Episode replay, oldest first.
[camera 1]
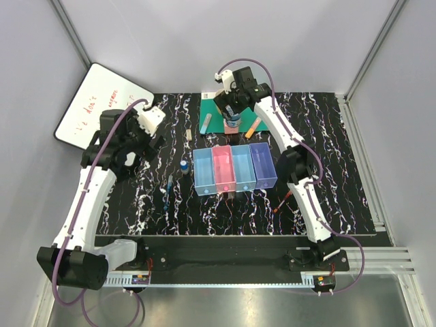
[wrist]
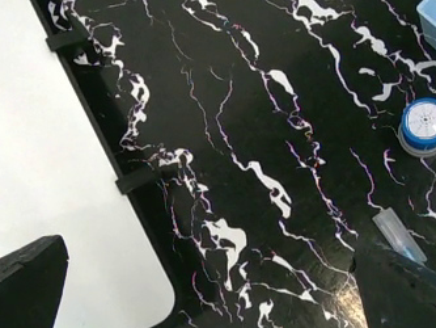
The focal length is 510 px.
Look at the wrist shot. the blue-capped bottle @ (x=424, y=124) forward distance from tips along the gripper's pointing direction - 0.14 m
